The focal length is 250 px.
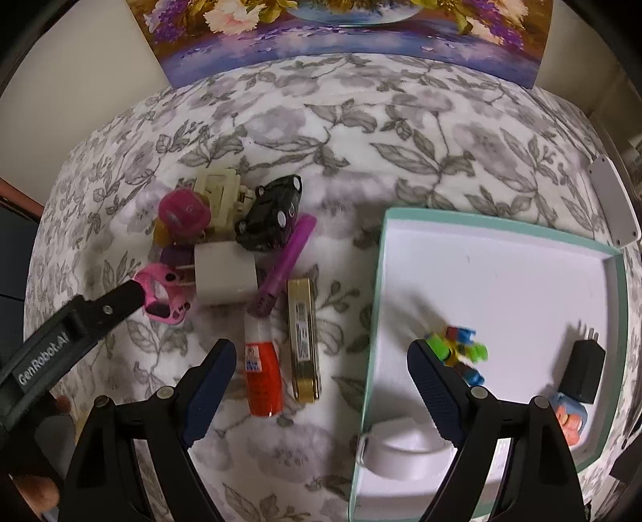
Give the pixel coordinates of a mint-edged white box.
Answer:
(381,281)

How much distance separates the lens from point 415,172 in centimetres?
17.9

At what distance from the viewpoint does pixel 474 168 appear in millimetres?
173

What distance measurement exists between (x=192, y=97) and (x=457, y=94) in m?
0.353

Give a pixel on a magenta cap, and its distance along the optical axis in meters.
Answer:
(183, 217), 0.131 meters

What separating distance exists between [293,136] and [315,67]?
5.34 inches

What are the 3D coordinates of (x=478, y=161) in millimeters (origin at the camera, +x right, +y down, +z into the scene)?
(145, -105, 173)

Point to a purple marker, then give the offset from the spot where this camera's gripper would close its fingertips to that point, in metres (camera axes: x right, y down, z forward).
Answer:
(287, 257), offset (-0.022, -0.049, 0.029)

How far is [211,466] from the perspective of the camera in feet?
0.498

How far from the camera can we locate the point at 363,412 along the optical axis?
0.406 feet

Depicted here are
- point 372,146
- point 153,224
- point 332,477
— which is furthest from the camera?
point 153,224

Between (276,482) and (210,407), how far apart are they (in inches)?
5.20

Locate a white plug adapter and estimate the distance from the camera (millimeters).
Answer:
(225,277), 152 millimeters

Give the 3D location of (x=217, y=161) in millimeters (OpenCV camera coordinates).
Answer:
(-102, -114, 211)

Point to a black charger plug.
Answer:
(584, 373)

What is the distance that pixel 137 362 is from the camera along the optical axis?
0.594 ft

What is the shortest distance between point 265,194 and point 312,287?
3.00 inches

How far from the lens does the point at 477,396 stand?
65mm

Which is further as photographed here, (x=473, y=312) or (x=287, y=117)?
(x=287, y=117)

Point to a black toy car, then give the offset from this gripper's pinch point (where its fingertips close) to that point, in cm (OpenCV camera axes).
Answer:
(271, 215), offset (-3.2, -7.5, 2.0)

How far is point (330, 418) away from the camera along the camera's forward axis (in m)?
0.152

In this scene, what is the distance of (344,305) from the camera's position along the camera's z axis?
16.8 centimetres

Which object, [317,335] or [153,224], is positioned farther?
[153,224]
